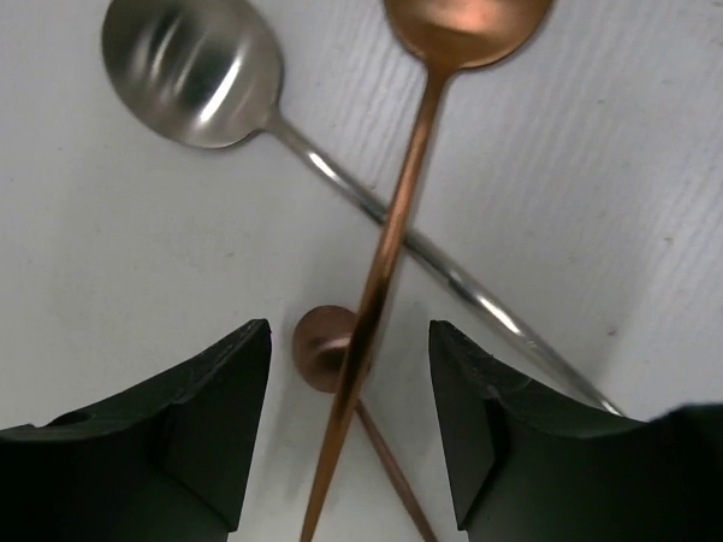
Q1. Which of the spot at pixel [173, 49] or the spot at pixel [135, 381] is the shorter distance from the camera? Reply in plain English.
A1. It's the spot at pixel [173, 49].

Q2. need distance the spot at pixel [319, 269] to the spot at pixel [570, 18]
Reply in plain English.
A2. I get 10.6 cm.

Q3. How far from the camera would you say the spot at pixel [179, 266] is? Reply in plain English.
A3. Close to 17.1 cm.

